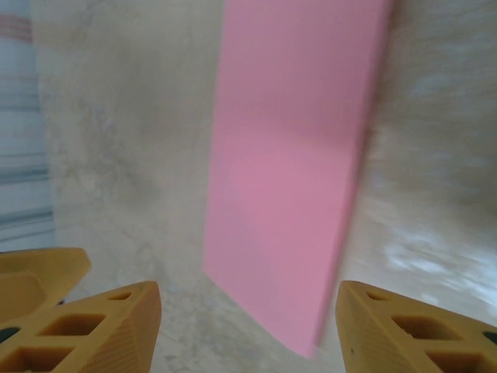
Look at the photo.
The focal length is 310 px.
State the distance between the gripper fingertips and the pink paper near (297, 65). I need it in cm.
Around 10.7 cm

